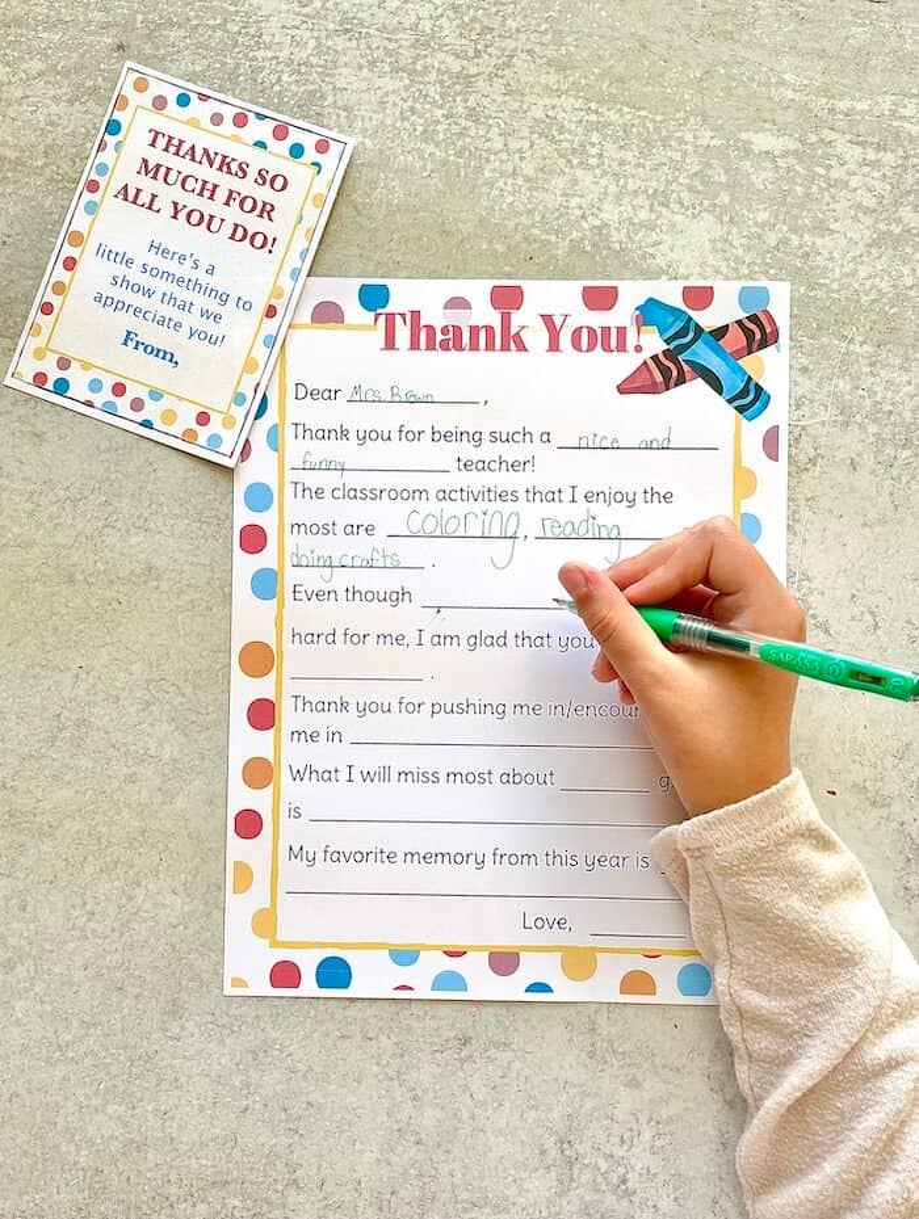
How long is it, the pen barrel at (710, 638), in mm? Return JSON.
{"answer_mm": 130}
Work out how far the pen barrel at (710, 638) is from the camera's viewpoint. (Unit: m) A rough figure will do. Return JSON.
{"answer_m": 2.74}
